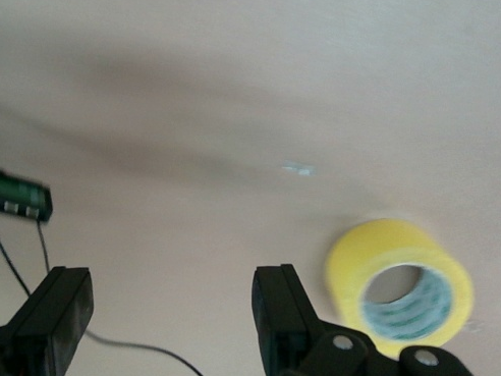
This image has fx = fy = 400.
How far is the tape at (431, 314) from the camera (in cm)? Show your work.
Physical span ≈ 13.1 cm
Edges: (340, 237), (450, 338)
Apparent span = sqrt((450 - 340)^2 + (338 - 237)^2) = 149 px
Distance = focal length * physical span / apparent span = 400 * 13.1 / 149 = 35.2 cm
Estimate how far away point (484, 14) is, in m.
0.312
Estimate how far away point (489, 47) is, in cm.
31.9
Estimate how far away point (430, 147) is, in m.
0.344
